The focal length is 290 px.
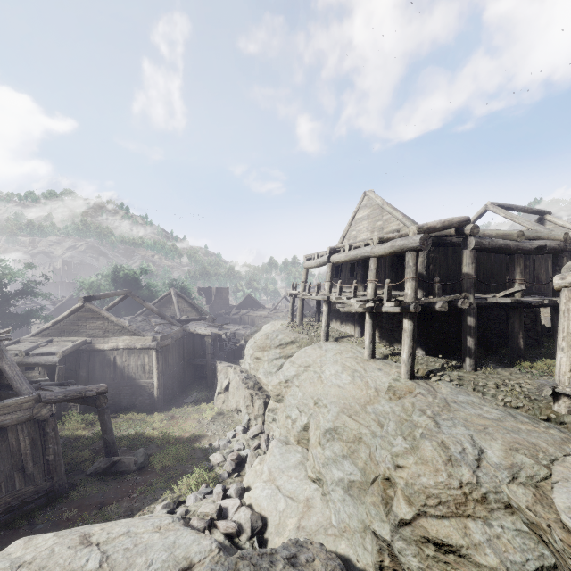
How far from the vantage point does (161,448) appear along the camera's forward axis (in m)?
13.8

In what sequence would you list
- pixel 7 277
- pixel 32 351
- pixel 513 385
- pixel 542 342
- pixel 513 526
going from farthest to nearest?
pixel 7 277 → pixel 32 351 → pixel 542 342 → pixel 513 385 → pixel 513 526

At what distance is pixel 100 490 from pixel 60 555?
5.09 meters

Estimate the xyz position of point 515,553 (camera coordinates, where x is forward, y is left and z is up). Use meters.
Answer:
(4.66, -3.75, -4.38)

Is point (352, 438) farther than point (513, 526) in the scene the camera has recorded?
Yes

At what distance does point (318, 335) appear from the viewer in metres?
17.4

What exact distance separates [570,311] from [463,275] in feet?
12.8

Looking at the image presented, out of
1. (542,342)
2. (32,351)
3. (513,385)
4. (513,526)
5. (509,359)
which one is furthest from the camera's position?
(32,351)

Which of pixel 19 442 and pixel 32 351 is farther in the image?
pixel 32 351

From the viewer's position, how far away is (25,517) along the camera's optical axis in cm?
923

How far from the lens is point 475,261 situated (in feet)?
34.0

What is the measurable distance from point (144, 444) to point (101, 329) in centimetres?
899

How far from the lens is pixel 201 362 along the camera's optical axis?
79.8ft

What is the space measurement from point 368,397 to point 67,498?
37.2ft

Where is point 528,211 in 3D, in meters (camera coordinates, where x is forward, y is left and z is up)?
(20.14, -17.15, 5.19)

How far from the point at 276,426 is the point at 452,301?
965 centimetres

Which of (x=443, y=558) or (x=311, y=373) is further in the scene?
(x=311, y=373)

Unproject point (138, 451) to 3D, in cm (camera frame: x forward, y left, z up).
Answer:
(1250, 643, -729)

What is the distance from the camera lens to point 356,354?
13062mm

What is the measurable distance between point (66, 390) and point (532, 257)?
849 inches

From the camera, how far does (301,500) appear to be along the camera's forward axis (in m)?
8.45

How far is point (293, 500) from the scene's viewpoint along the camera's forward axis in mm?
8469

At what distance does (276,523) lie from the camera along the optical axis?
8125 mm
